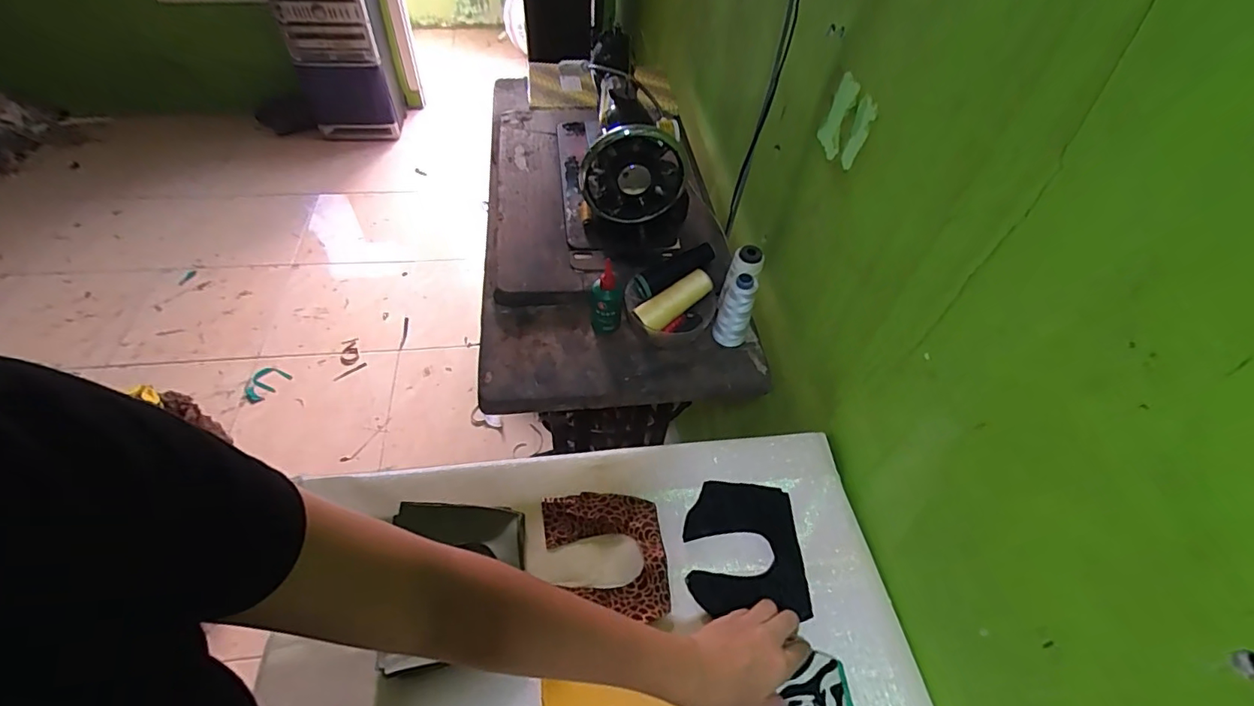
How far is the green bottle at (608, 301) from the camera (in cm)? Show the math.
Edges: (606, 259), (607, 333)
True span: about 10.0 cm
Apparent span = sqrt((607 - 606)^2 + (333 - 259)^2) = 74 px
Focal length: about 530 px
Distance from the camera = focal length * true span / apparent span = 530 * 10.0 / 74 = 71.6 cm
